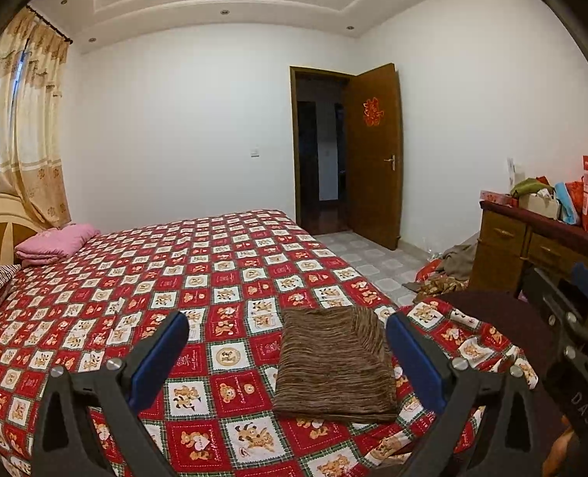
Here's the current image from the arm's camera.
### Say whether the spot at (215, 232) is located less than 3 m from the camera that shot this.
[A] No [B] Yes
B

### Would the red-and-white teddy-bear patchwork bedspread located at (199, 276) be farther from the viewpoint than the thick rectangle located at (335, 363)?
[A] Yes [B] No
A

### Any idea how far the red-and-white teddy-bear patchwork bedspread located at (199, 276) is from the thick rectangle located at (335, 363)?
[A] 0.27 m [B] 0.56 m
B

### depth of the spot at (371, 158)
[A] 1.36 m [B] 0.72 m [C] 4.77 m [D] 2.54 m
D

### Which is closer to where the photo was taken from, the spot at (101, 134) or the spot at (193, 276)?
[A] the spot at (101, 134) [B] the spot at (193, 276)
B

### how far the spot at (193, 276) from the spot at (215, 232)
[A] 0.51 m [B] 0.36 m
A

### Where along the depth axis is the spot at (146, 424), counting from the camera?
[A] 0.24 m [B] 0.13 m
A

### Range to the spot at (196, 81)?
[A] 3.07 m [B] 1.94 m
B

